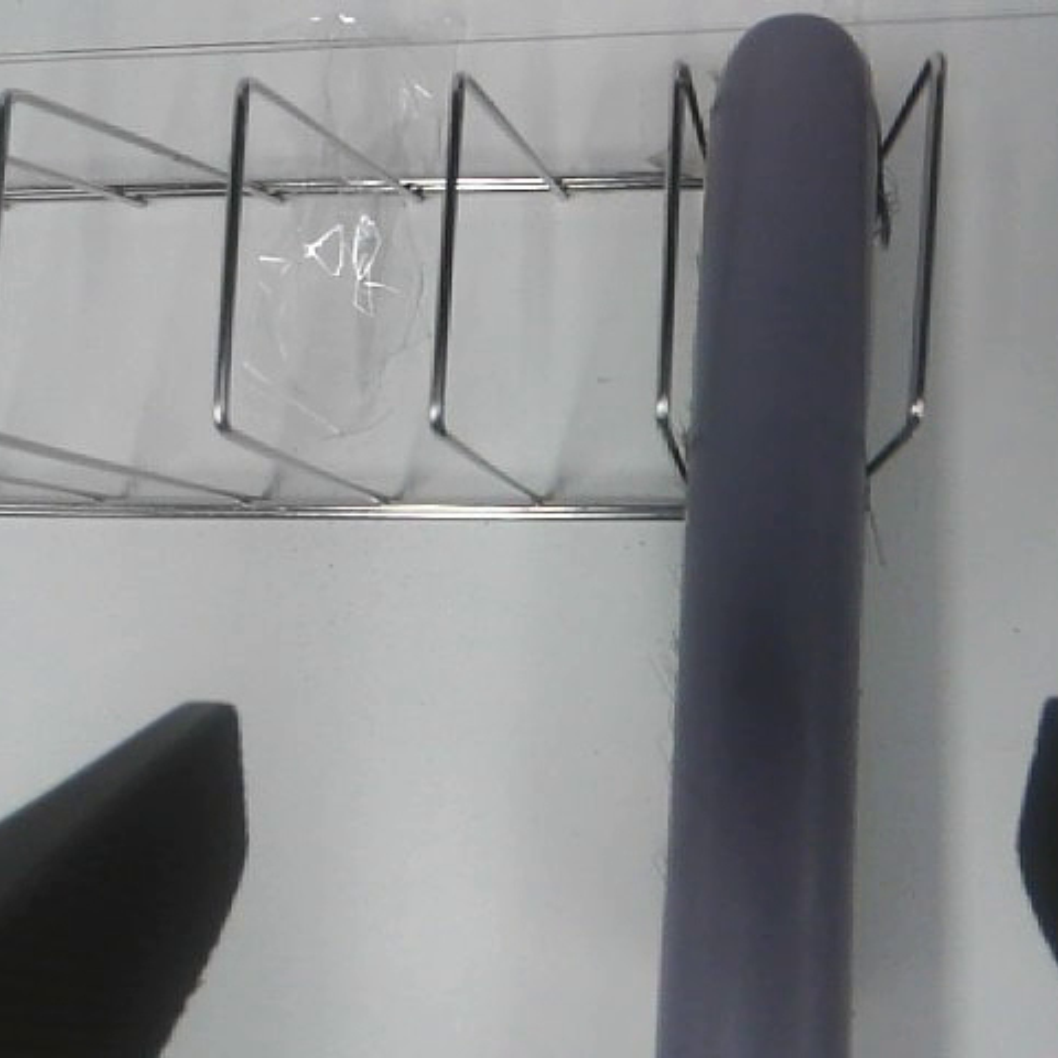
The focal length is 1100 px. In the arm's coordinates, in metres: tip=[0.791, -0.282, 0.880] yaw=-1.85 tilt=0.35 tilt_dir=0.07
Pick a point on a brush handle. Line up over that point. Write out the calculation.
Brush handle: at (776, 441)
Where the gripper would land: (665, 690)
Gap right in the picture ≈ 0.016 m
Gap up in the picture ≈ 0.038 m
Picture right, in the arm's axes = (cos(yaw), sin(yaw)) = (cos(-1.85), sin(-1.85)) = (-0.276, -0.961)
Picture up, in the arm's axes = (-sin(yaw), cos(yaw)) = (0.961, -0.276)
Move = gap right × picture right + gap up × picture up = 0.016 × (-0.276, -0.961) + 0.038 × (0.961, -0.276) = (0.032, -0.026) m
New position = tip + move = (0.791, -0.282) + (0.032, -0.026) = (0.823, -0.308) m
Distance to move = √(0.032² + (-0.026)²) = 0.041 m
Lined up to begin with (within 0.02 m)? 0.041 ≥ 0.02, so no
